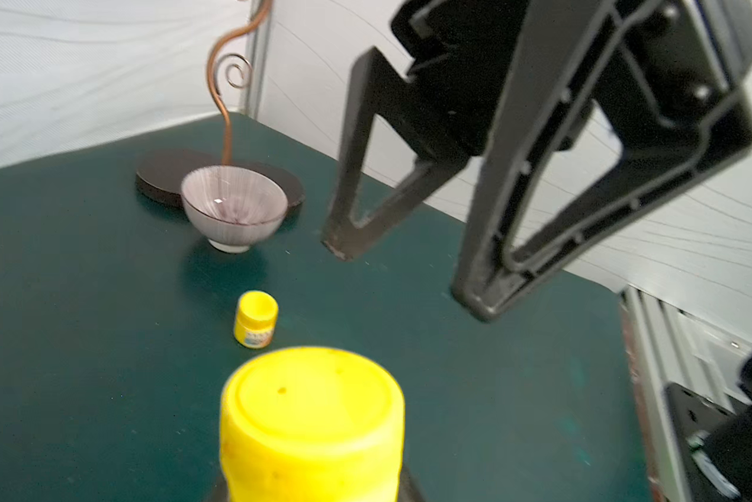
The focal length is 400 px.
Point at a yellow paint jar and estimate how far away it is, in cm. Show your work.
Location: (311, 424)
Edge pixels: (228, 485), (398, 485)
Size in pixels = 398 - 228 = 170 px
Physical size ~ 3.0 cm
Depth = focal length * physical size / size in pixels = 400 * 3.0 / 170 = 7.1 cm
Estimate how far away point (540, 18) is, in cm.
9.4
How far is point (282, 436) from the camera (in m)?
0.064
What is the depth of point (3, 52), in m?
0.420
